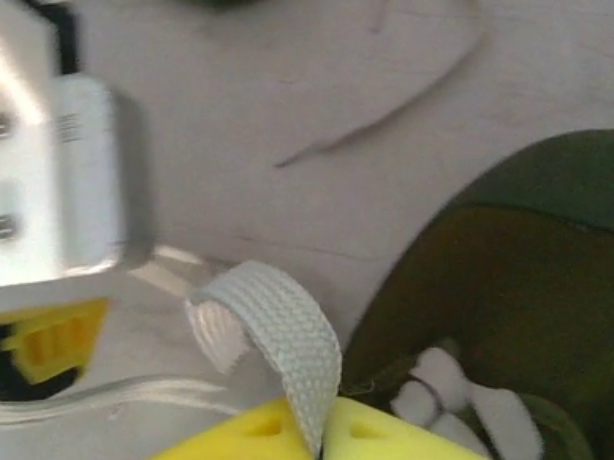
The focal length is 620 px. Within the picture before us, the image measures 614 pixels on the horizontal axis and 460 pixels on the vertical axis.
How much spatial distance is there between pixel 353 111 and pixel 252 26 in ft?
0.274

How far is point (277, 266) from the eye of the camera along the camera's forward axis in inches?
10.42

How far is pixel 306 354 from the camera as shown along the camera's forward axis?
3.22 inches

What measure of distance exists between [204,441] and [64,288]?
24.8cm

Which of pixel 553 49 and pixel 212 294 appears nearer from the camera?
pixel 212 294

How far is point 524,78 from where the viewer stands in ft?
0.831

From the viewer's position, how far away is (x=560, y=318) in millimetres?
175

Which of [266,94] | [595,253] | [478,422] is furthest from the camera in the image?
[266,94]

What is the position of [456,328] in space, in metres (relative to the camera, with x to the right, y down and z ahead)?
(0.045, 0.029, 0.188)

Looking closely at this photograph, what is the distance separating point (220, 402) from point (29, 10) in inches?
6.92

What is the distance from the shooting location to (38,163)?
118 mm

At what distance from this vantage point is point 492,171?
0.211 m

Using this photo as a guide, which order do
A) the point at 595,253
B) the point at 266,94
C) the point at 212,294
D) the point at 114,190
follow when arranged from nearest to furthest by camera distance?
the point at 212,294, the point at 114,190, the point at 595,253, the point at 266,94

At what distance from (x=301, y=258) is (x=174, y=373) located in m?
0.071

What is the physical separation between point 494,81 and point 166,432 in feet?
0.649

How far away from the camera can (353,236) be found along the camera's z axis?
256 millimetres

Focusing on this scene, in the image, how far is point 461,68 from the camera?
26.5 centimetres

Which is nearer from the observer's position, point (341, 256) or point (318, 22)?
point (341, 256)

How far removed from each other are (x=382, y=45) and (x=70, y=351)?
0.611 ft

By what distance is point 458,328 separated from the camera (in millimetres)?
188

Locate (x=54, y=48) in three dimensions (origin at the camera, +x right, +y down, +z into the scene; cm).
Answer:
(-5.0, -3.6, 12.1)

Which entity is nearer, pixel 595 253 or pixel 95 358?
pixel 595 253

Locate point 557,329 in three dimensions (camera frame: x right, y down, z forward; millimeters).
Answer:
(69, 27, 173)
